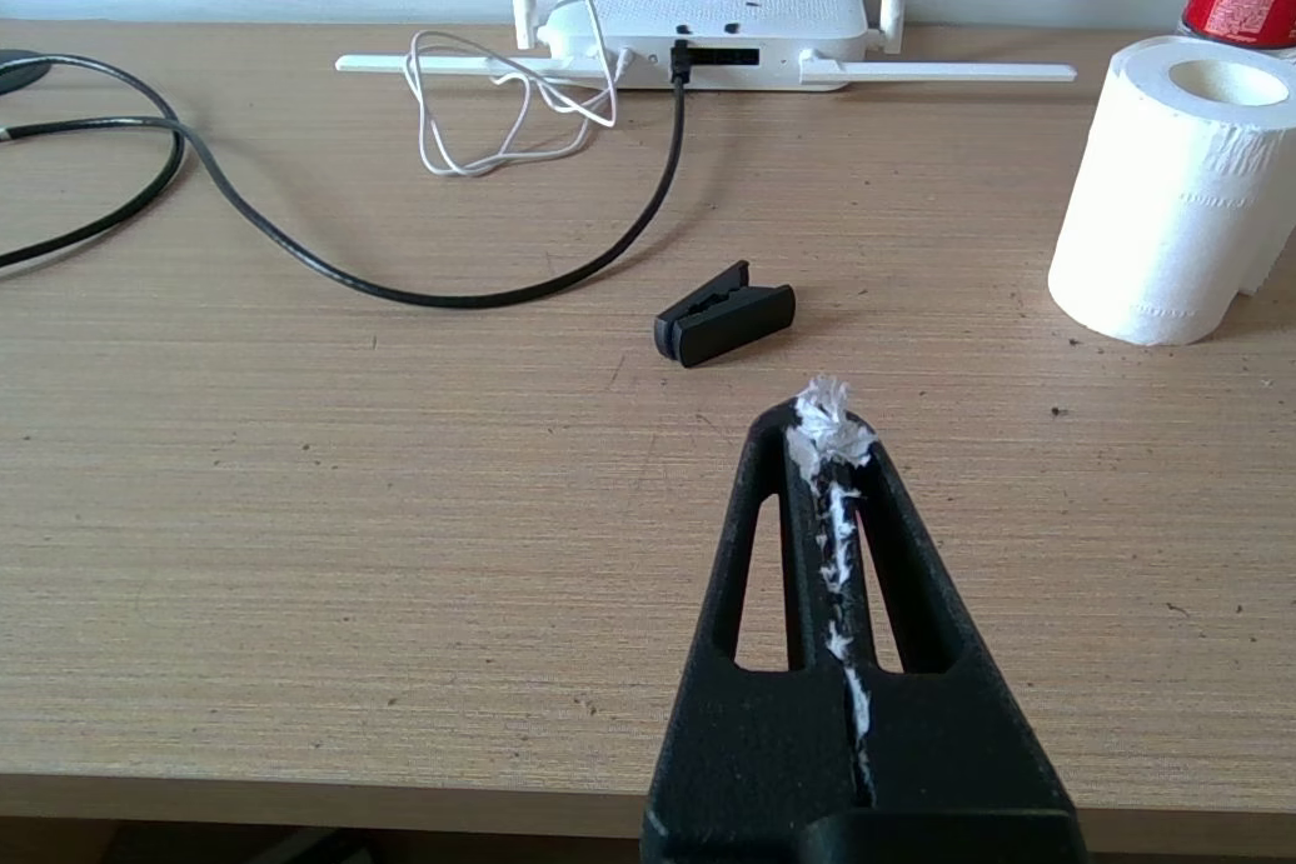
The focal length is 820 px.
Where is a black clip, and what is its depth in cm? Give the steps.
Location: (722, 313)
Opposite edges: (653, 341), (785, 285)
Size in pixels = sqrt((785 - 653)**2 + (341 - 285)**2) = 143 px
Physical size ~ 6.4 cm
Depth = focal length * physical size / size in pixels = 820 * 6.4 / 143 = 36.7 cm
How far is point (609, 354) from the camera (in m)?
0.366
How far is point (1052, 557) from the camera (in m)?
0.293
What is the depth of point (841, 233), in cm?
42.5
